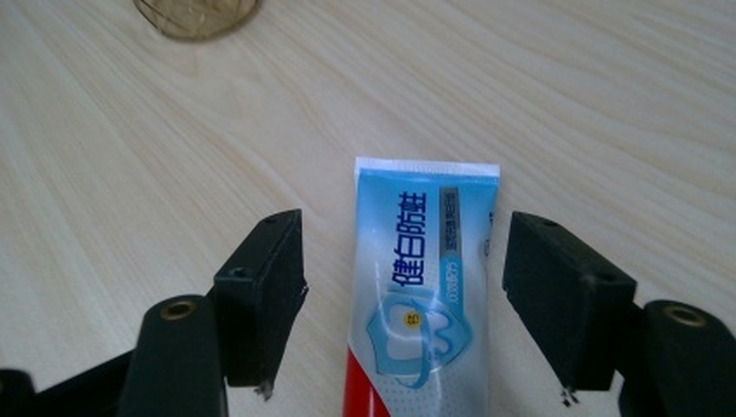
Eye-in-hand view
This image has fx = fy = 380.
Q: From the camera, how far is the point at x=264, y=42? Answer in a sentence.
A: The camera sees the point at x=264, y=42 at a depth of 8.2 inches.
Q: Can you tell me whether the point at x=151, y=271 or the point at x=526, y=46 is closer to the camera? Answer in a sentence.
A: Between the point at x=151, y=271 and the point at x=526, y=46, the one closer to the camera is the point at x=151, y=271.
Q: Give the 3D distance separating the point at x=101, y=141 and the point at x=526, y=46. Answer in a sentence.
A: The actual distance between the point at x=101, y=141 and the point at x=526, y=46 is close to 8.7 inches.
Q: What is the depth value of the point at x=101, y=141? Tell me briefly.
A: The depth at the point at x=101, y=141 is 7.4 inches.
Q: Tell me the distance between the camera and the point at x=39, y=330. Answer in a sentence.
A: The image puts the point at x=39, y=330 at a depth of 5.8 inches.
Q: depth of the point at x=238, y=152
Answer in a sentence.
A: In camera coordinates, the point at x=238, y=152 has a depth of 7.0 inches.
